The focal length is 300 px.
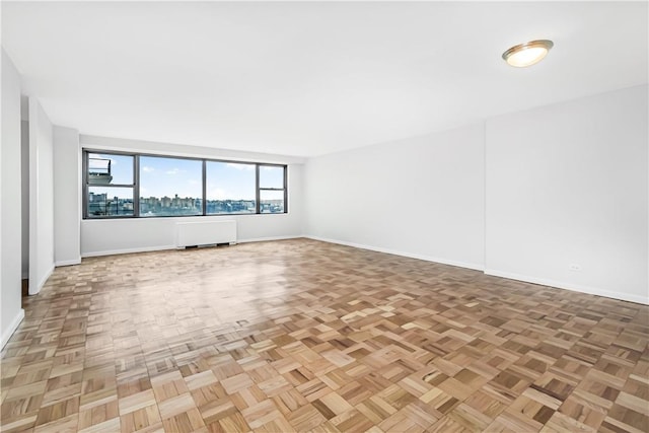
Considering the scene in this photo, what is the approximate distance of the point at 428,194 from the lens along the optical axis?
5.42 metres

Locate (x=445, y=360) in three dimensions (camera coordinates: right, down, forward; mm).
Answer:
(810, 962, 2033)

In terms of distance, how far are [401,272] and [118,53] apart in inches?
162

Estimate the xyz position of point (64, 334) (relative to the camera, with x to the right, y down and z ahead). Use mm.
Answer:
(-2060, 931, 2410)

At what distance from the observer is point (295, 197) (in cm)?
860

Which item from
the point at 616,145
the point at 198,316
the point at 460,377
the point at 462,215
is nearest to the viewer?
the point at 460,377

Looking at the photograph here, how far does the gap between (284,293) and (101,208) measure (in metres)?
4.87

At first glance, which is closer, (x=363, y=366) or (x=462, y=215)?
(x=363, y=366)

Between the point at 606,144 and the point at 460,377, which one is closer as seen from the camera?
the point at 460,377

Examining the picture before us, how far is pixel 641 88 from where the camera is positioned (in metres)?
3.20

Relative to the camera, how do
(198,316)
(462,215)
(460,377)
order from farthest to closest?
(462,215)
(198,316)
(460,377)

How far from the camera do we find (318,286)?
12.3 feet

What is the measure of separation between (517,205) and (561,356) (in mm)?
2554

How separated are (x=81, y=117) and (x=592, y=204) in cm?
681

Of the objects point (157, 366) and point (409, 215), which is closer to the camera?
point (157, 366)

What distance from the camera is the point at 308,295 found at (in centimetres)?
339

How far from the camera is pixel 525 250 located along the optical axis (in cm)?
410

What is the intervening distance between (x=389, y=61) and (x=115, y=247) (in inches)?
242

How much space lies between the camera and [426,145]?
5.44 meters

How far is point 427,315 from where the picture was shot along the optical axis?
2.81m

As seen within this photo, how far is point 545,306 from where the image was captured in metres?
3.10

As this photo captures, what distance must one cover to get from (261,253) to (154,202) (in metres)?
2.67

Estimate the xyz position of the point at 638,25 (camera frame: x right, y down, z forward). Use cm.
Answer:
(218, -133, 212)
